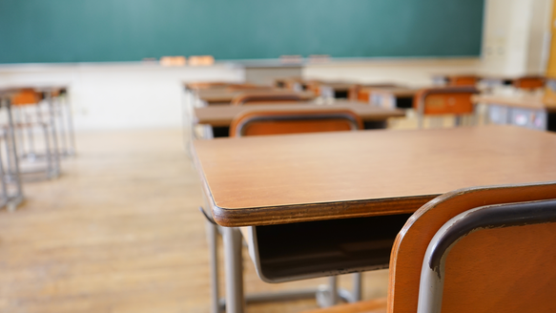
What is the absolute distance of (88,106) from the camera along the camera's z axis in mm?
7118

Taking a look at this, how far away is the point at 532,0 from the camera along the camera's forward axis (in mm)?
7877

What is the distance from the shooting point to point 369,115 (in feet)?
5.82

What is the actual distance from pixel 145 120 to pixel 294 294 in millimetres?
6015

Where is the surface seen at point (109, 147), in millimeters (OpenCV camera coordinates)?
(-2050, -108, 5697)

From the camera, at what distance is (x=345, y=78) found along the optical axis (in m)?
8.08

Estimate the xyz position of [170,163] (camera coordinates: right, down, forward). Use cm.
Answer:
(-107, 7, 466)

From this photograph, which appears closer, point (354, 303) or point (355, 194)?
point (355, 194)

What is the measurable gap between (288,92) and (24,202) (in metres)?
2.10

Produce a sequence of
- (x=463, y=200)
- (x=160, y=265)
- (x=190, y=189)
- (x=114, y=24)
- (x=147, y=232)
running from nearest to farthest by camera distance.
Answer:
(x=463, y=200) → (x=160, y=265) → (x=147, y=232) → (x=190, y=189) → (x=114, y=24)

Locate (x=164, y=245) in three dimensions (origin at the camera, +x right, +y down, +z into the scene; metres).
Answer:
(-0.61, 0.48, 2.51)

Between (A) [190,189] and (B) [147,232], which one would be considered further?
(A) [190,189]

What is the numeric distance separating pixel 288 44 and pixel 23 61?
3890 mm

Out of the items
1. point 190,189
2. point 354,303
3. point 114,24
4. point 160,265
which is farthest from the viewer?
point 114,24

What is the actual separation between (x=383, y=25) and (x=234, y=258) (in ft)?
24.3

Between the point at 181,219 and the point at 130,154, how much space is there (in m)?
2.53

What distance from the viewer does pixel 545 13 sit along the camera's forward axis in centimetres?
795

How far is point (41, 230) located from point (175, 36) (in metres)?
4.89

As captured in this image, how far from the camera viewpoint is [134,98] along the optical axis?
7301mm

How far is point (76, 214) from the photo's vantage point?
309 centimetres

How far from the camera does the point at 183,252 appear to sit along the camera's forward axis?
242 cm

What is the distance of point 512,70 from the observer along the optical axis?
27.3 ft
